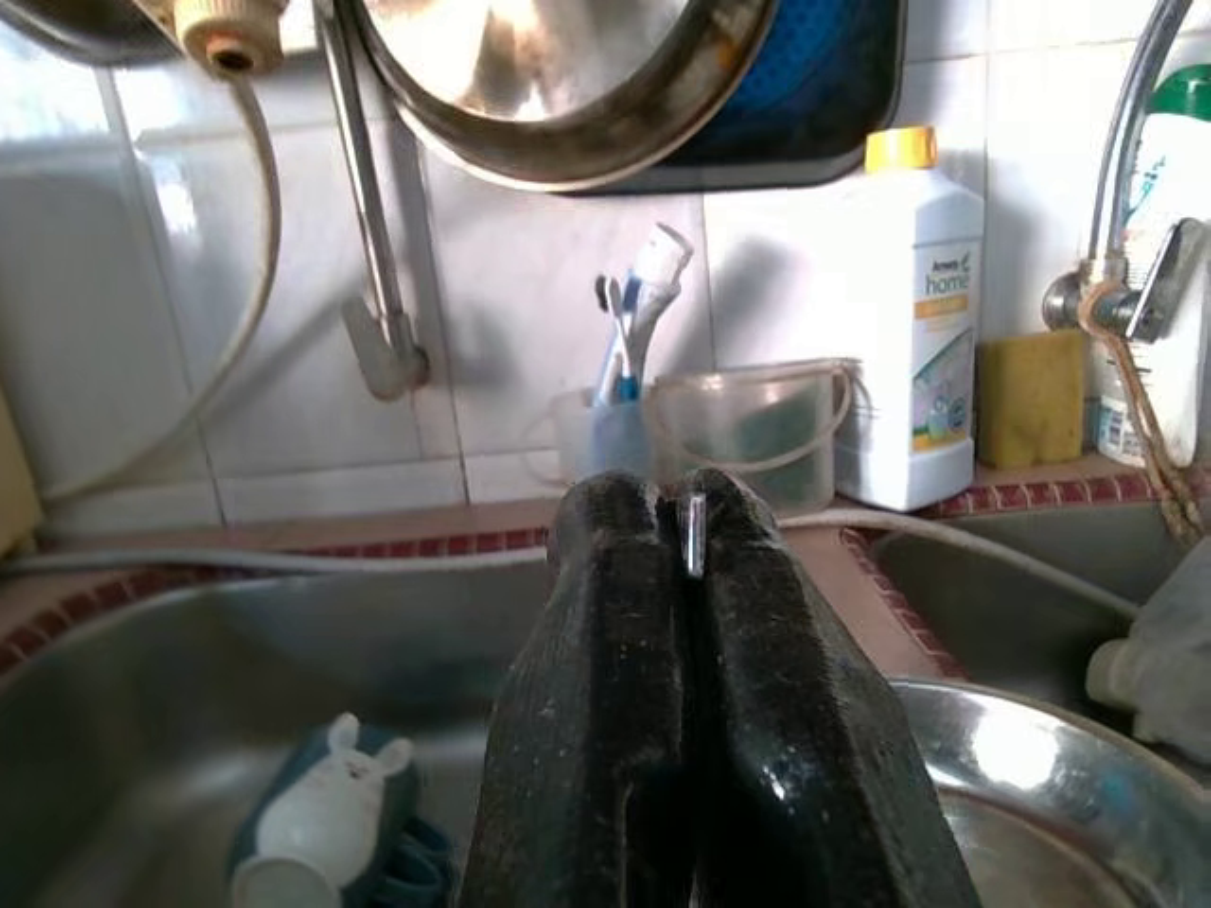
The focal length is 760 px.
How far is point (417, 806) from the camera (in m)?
0.460
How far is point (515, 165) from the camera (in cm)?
47.5
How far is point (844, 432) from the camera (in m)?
0.490
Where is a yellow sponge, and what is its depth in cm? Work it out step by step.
Position in the image: (1032, 377)
Edge pixels: (1030, 335), (1030, 464)
Apparent size = 464 − 335 = 129 px
Physical size ≈ 9.0 cm
Distance = focal length × physical size / apparent size = 760 × 9.0 / 129 = 53.0 cm
